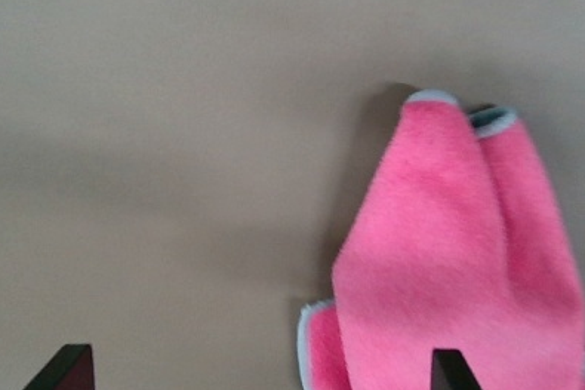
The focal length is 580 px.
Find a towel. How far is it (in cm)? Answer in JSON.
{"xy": [455, 260], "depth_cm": 26.4}
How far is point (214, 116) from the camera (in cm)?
27.9
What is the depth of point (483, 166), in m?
0.264
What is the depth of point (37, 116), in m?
0.278
